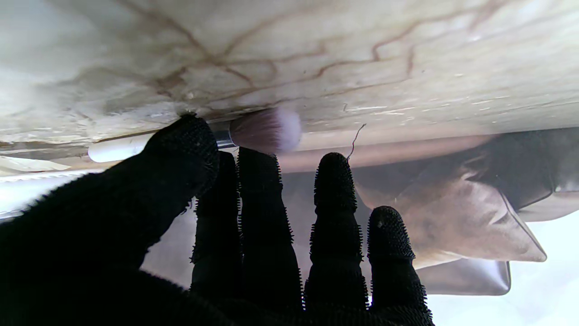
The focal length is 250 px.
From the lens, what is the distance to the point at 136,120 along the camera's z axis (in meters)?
0.093

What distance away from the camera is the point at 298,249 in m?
0.374

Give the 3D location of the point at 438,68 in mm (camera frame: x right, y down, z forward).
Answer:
(40, -27, 63)

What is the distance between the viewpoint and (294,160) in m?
0.393

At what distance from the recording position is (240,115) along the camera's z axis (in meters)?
0.099

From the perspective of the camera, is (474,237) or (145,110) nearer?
(145,110)

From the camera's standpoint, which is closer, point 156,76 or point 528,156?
point 156,76

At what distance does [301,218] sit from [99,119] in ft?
1.047

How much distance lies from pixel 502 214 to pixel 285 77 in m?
0.408

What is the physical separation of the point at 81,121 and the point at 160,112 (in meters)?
0.030

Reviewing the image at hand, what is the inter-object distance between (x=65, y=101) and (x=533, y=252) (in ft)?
1.579

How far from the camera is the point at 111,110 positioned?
76 millimetres

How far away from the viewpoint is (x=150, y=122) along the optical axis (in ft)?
0.323

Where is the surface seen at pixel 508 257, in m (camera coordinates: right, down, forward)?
(0.300, 0.115, 0.324)

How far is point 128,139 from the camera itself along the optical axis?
0.117m

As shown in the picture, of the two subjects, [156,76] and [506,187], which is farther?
[506,187]

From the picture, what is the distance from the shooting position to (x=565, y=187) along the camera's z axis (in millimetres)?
321

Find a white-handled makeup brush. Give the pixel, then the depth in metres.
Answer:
[253, 134], 0.101 metres
